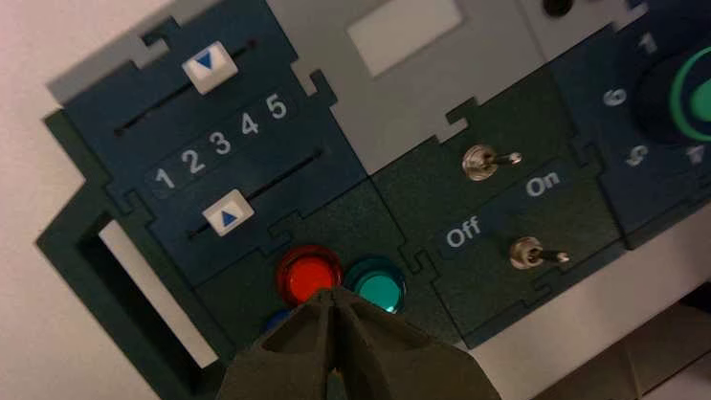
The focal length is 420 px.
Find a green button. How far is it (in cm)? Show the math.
Pixel: (380, 289)
Endpoints: (362, 279), (400, 300)
Size in pixels = sqrt((400 - 362)**2 + (300 - 279)**2) = 43 px
True size ~ 2.2 cm
Distance from the camera = focal length * true size / size in pixels = 420 * 2.2 / 43 = 21.5 cm
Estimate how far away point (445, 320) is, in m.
0.217
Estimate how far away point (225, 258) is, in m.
0.200
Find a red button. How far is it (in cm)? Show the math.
Pixel: (309, 268)
Endpoints: (277, 286), (336, 256)
Size in pixels = sqrt((336 - 277)**2 + (286 - 256)**2) = 66 px
True size ~ 3.3 cm
Distance from the camera = focal length * true size / size in pixels = 420 * 3.3 / 66 = 21.0 cm
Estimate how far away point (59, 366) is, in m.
0.290
